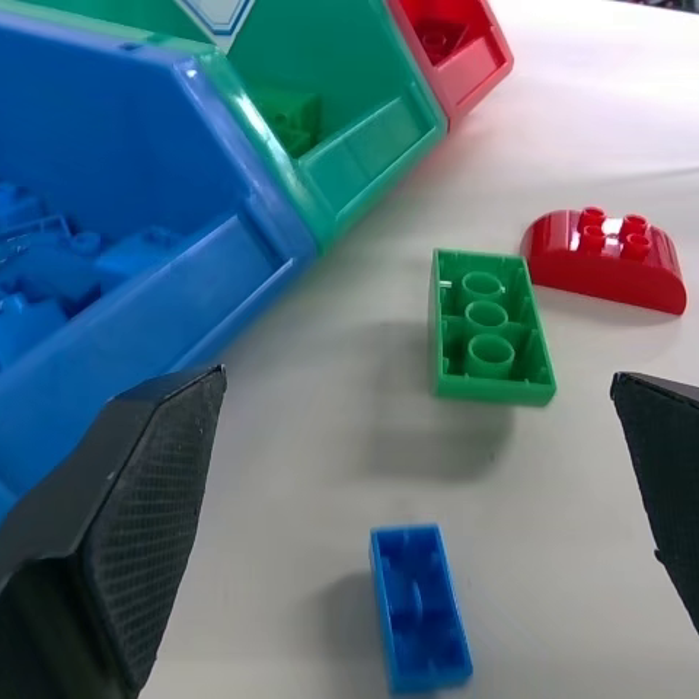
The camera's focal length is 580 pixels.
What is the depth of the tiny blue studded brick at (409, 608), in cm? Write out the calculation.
Physical size: about 1.7 cm
Endpoints: (379, 614), (457, 601)
Size in pixels = sqrt((457 - 379)^2 + (614 - 601)^2) = 79 px
Distance from the camera = focal length * physical size / size in pixels = 580 * 1.7 / 79 = 12.5 cm
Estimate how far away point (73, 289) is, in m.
0.17
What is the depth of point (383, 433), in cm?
17.5
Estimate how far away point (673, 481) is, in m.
0.08
